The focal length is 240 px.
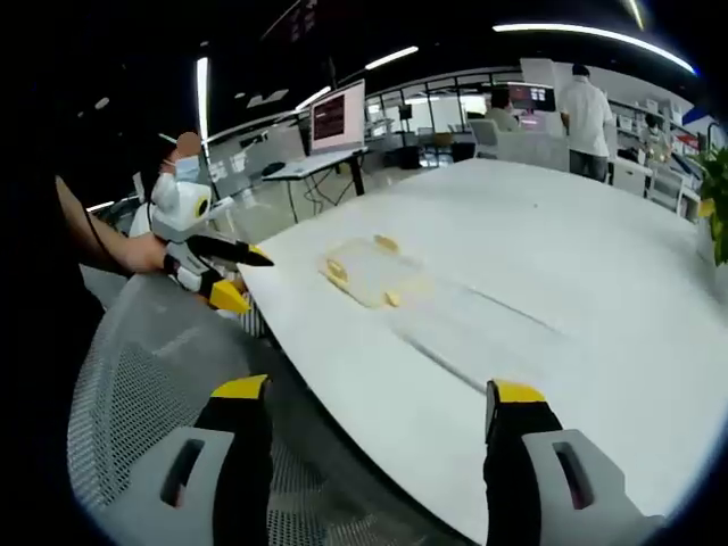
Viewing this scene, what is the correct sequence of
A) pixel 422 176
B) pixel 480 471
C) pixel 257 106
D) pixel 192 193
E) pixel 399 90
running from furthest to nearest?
pixel 399 90
pixel 257 106
pixel 422 176
pixel 192 193
pixel 480 471

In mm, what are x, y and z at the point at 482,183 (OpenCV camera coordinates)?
(356, -301, 683)

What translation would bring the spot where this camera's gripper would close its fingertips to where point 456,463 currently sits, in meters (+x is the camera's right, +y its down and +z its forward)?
(0.053, 0.089, 0.009)

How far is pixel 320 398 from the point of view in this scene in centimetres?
21.1

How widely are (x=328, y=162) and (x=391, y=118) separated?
4.902m

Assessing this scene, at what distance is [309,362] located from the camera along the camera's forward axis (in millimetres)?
252

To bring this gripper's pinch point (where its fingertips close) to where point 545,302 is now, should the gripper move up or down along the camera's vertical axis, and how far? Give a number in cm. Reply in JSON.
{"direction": "up", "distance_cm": 2.3}

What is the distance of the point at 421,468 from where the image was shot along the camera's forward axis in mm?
140

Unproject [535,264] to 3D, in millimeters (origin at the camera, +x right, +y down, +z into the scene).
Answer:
(248, -19, 309)

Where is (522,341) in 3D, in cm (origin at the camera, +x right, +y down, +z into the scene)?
(15.8, 6.9, 21.3)

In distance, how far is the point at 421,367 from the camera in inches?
8.71

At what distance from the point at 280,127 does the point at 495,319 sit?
5.479m

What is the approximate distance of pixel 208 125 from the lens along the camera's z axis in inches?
133.33

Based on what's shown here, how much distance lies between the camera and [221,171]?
12.740 feet

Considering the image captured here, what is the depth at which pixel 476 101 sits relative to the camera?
12.222 ft

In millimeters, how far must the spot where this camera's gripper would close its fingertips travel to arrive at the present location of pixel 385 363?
111

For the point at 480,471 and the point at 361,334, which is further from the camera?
the point at 361,334

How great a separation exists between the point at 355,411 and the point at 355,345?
81 mm

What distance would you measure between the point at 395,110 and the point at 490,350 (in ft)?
18.320

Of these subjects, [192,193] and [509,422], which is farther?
[192,193]

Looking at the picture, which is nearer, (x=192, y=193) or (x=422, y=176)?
(x=192, y=193)

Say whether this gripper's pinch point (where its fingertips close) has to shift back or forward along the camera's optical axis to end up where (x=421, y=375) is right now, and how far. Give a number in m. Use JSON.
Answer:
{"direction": "forward", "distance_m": 0.086}

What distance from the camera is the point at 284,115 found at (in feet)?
13.457

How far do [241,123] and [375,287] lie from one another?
546.3 cm

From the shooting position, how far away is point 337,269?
0.341 meters

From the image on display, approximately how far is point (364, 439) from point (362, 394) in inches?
1.86

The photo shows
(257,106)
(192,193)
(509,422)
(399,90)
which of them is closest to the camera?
(509,422)
